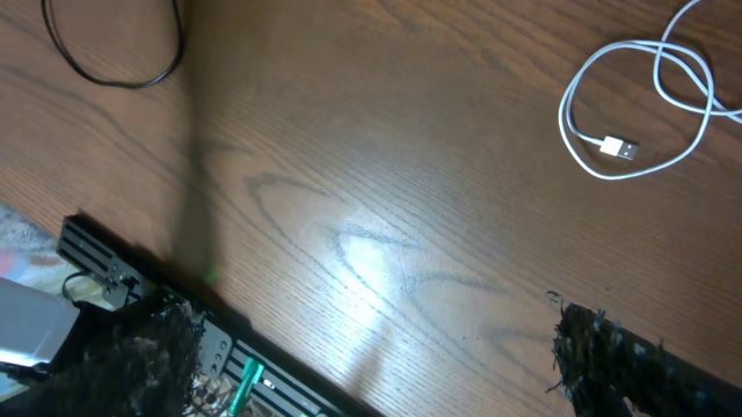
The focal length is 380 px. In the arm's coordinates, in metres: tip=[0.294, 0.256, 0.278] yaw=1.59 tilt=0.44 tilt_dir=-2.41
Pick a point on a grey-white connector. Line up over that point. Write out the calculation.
Grey-white connector: at (615, 146)
Going straight down, the gripper lands at: (455, 214)
Gap right in the image ≈ 0.130 m
Gap up in the image ≈ 0.064 m
Image right, in the arm's axes = (cos(yaw), sin(yaw)) = (cos(1.59), sin(1.59)) = (-0.019, 1.000)
Image up, in the arm's axes = (-sin(yaw), cos(yaw)) = (-1.000, -0.019)
Move = gap right * image right + gap up * image up = 0.130 * (-0.019, 1.000) + 0.064 * (-1.000, -0.019) = (-0.066, 0.129) m
Target = tip + move = (0.294, 0.256) + (-0.066, 0.129) = (0.228, 0.385) m
Length of the move = sqrt((-0.066)^2 + 0.129^2) = 0.145 m
Lined up already (within 0.02 m)? 0.145 >= 0.02, so no
